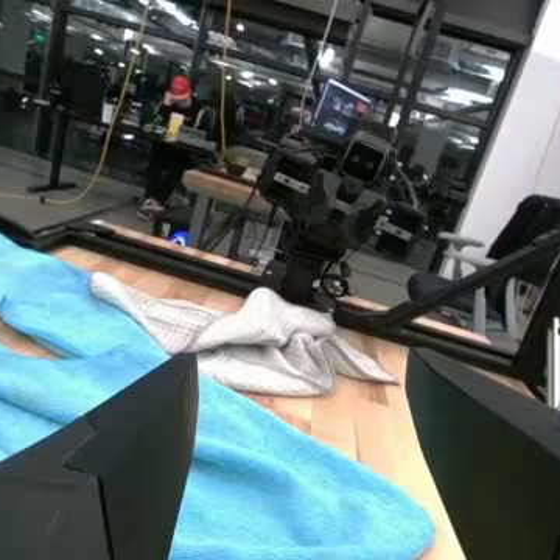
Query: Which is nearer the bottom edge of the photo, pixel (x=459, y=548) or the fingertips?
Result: Pixel (x=459, y=548).
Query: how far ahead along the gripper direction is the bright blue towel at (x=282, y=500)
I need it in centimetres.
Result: 18.6cm.
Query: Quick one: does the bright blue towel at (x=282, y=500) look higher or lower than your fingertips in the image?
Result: Lower.
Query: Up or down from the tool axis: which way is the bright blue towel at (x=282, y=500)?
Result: Down.
